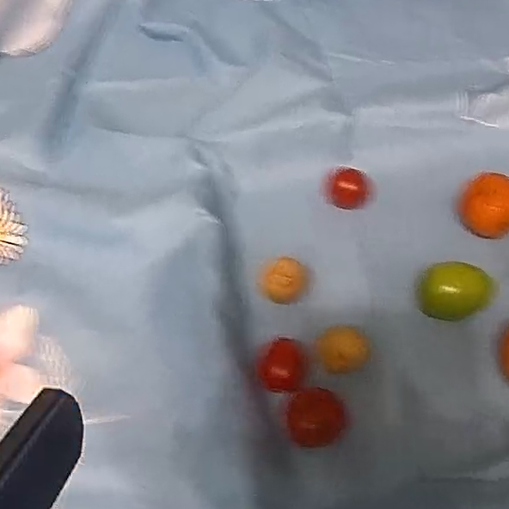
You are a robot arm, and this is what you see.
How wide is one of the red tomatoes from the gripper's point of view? 29mm
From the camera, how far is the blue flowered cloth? 345mm
